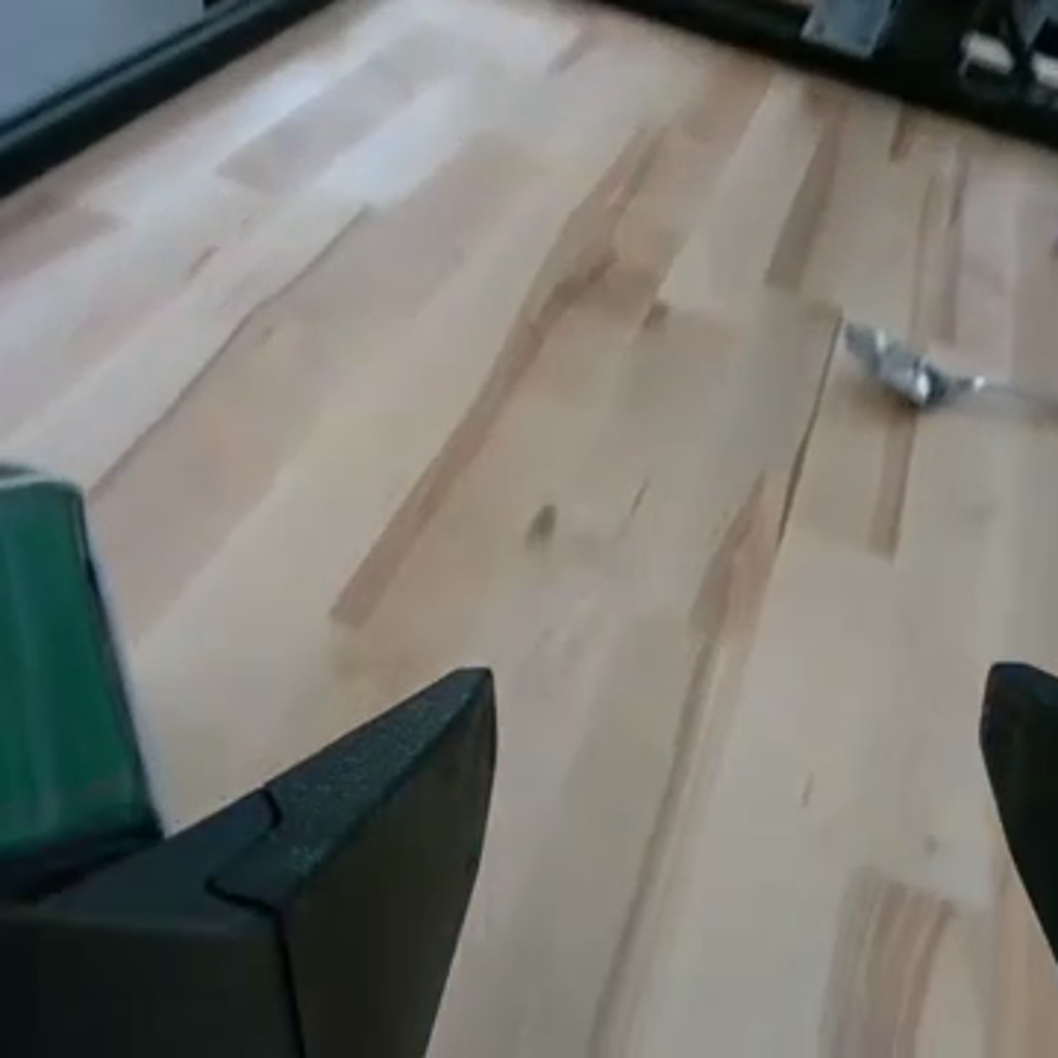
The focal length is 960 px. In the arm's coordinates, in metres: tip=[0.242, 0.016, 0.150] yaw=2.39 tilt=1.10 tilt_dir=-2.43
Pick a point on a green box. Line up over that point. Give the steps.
Green box: at (13, 677)
Where the gripper would land: below the picture
Gap right in the picture ≈ -0.106 m
Gap up in the picture ≈ 0.027 m
Picture right, in the arm's axes = (cos(yaw), sin(yaw)) = (cos(2.39), sin(2.39)) = (-0.731, 0.683)
Picture up, in the arm's axes = (-sin(yaw), cos(yaw)) = (-0.683, -0.731)
Move = gap right × picture right + gap up × picture up = -0.106 × (-0.731, 0.683) + 0.027 × (-0.683, -0.731) = (0.059, -0.092) m
Target = tip + move = (0.242, 0.016) + (0.059, -0.092) = (0.301, -0.076) m
Distance to move = √(0.059² + (-0.092)²) = 0.109 m
Lined up to begin with (within 0.02 m)? 0.109 ≥ 0.02, so no
